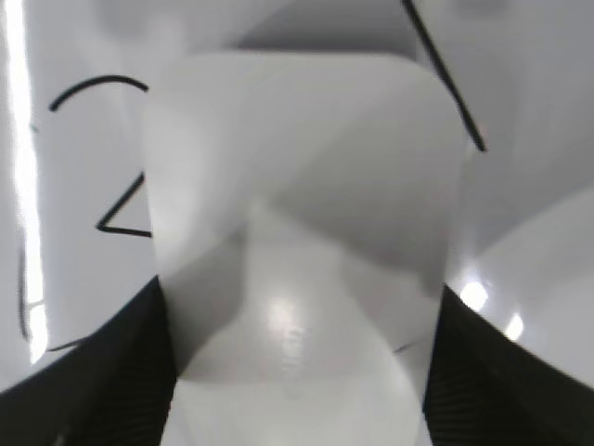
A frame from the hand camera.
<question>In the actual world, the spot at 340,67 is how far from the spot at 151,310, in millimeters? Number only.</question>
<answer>62</answer>
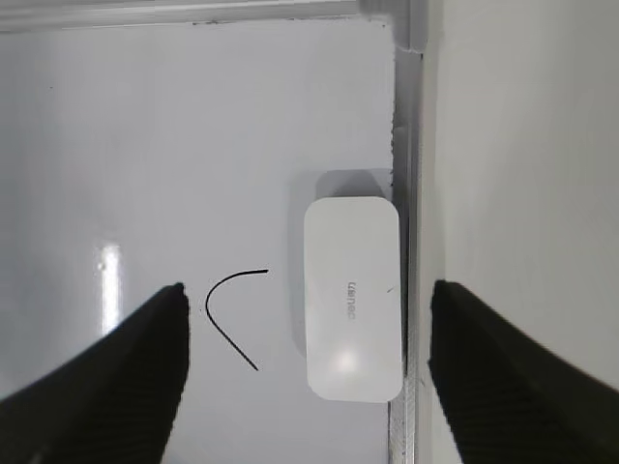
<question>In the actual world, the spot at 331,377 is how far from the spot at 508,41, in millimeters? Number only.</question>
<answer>248</answer>
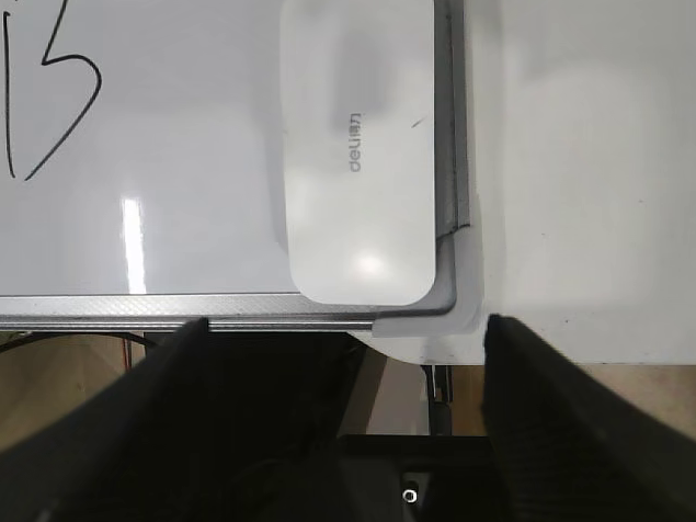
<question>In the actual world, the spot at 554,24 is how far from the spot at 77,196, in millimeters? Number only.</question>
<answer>237</answer>
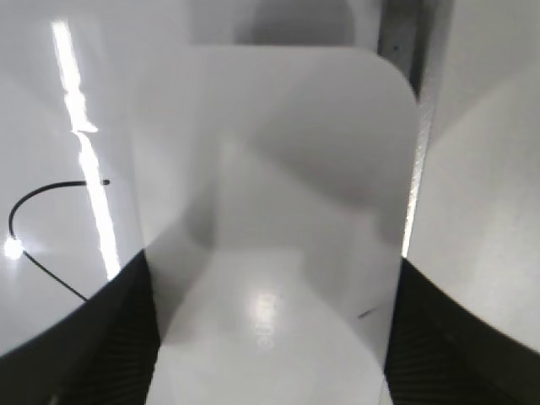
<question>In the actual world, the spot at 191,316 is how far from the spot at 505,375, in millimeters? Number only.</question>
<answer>76</answer>
